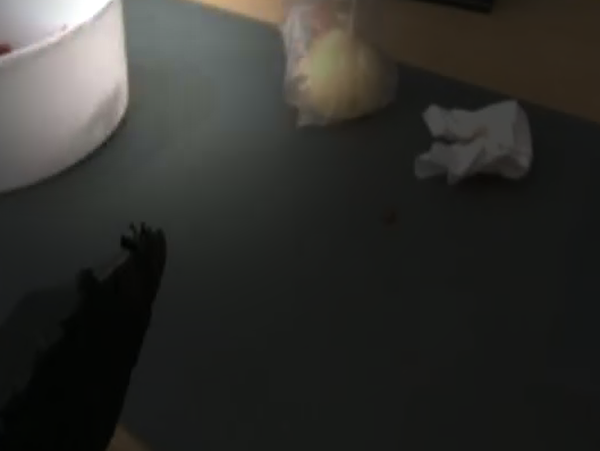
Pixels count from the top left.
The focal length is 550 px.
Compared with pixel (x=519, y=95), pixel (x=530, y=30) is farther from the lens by 4in.
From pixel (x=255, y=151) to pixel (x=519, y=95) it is 10in.
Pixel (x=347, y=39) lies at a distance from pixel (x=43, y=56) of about 9in.
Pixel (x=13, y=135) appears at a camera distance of 17in.
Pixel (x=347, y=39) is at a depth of 19in.
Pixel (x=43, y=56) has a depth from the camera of 17in.
